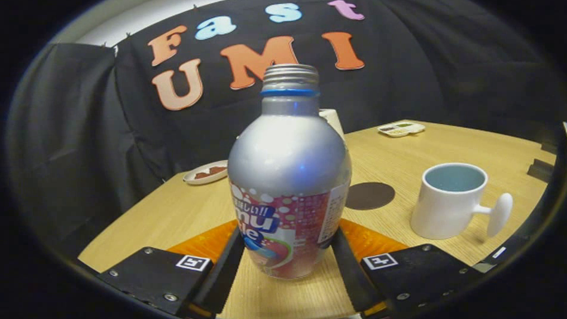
Measure how far the bottle at [289, 180] and pixel [441, 114] are from each other.
Options: 28 inches | 56 inches | 40 inches
-> 40 inches
Let me know how far beyond the bottle at [289, 180] pixel [412, 96] sits along the viewing direction.
Options: 6 inches | 47 inches | 24 inches | 12 inches
-> 24 inches
Straight-line distance, pixel [390, 213] to the dark round coaster at [369, 195]?
Options: 1 inch | 2 inches
-> 2 inches
